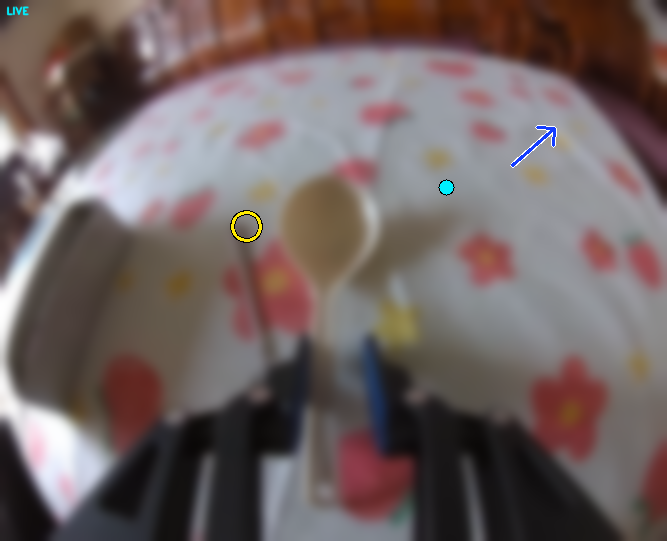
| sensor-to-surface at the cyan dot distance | 173 millimetres |
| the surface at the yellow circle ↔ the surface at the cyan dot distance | 142 millimetres |
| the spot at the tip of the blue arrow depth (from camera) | 194 millimetres |
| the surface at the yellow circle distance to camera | 189 millimetres |
